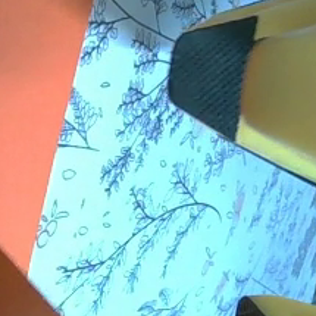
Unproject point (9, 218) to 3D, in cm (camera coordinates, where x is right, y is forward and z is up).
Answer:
(-3.7, 14.0, -1.5)

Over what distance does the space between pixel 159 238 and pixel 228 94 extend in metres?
0.11

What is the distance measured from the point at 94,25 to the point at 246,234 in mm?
223

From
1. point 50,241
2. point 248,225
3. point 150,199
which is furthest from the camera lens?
point 248,225

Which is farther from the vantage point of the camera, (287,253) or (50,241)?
(287,253)

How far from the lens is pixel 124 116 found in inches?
6.97

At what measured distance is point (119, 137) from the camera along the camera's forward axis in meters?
0.18

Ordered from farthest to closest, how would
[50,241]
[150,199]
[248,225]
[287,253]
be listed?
[287,253], [248,225], [150,199], [50,241]

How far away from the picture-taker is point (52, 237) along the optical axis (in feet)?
0.52

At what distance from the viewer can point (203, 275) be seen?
295 mm

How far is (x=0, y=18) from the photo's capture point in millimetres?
117

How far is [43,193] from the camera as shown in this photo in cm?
14.9

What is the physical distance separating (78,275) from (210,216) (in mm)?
111

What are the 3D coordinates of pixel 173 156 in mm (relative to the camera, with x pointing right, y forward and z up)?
(6, 220, 1)

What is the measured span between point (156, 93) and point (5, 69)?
0.08 metres

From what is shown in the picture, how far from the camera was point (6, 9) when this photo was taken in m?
0.12

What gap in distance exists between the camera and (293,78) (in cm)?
9.5

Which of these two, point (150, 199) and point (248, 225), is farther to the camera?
point (248, 225)

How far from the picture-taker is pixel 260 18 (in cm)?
13.2

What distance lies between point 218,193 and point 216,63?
15.5cm

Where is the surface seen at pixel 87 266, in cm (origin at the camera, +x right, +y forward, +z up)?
(-2.3, 18.3, -3.4)

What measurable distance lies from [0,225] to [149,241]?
93mm
